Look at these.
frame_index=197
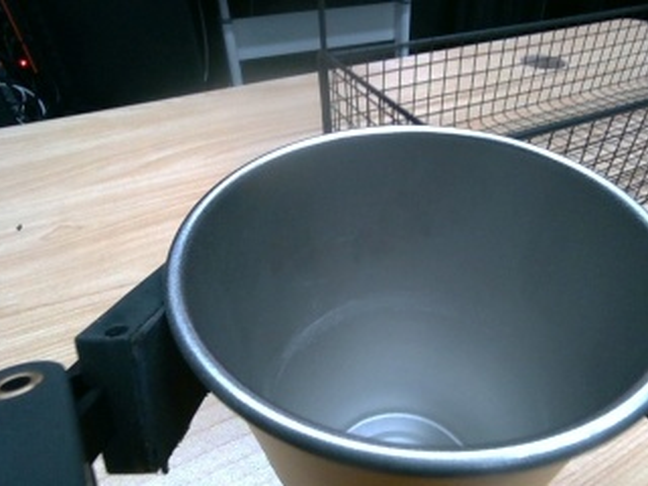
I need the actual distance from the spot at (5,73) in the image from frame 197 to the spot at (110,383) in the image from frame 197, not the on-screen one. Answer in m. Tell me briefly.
That's roughly 1.791 meters.
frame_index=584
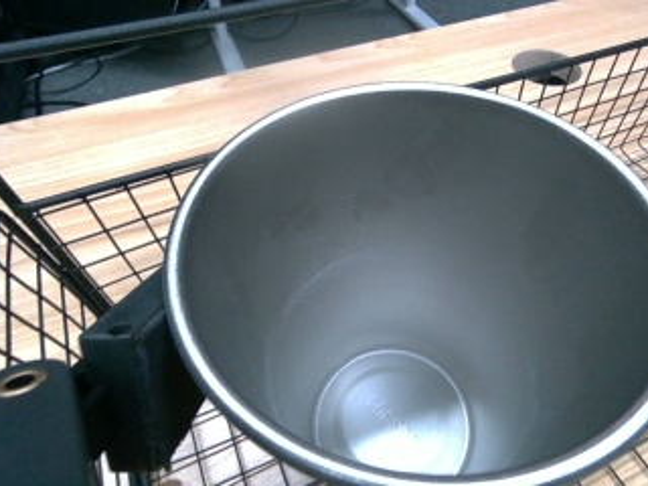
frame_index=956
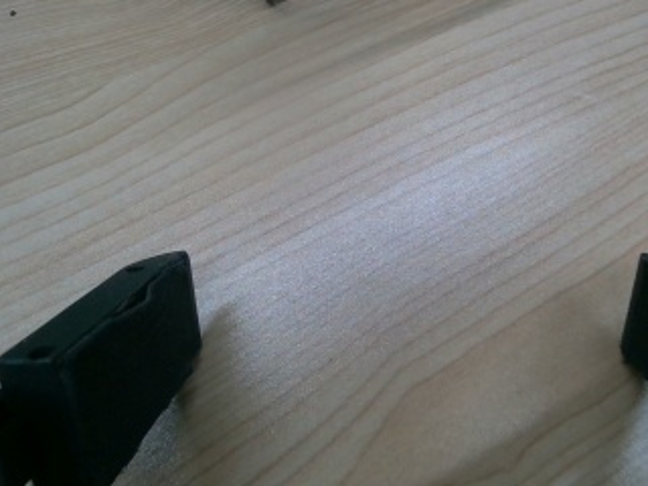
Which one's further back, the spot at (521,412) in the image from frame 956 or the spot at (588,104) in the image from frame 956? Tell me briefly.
Looks like the spot at (588,104) in the image from frame 956.
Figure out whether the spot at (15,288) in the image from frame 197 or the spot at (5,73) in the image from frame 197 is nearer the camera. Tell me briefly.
The spot at (15,288) in the image from frame 197, by the look of it.
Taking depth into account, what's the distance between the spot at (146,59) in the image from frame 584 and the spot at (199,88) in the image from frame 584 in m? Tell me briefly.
Estimated: 1.485 meters.
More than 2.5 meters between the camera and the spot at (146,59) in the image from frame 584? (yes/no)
No
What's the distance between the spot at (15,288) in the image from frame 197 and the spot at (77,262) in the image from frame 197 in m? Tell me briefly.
Roughly 0.030 meters.
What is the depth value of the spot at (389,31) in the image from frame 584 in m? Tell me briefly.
Somewhere near 1.602 meters.
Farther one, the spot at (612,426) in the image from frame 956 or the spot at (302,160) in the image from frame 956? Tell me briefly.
The spot at (302,160) in the image from frame 956 is further away.
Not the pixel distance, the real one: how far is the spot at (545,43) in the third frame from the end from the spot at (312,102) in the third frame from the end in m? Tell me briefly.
Around 0.326 meters, point to point.
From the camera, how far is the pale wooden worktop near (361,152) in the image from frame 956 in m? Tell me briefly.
Depth: 0.119 meters.
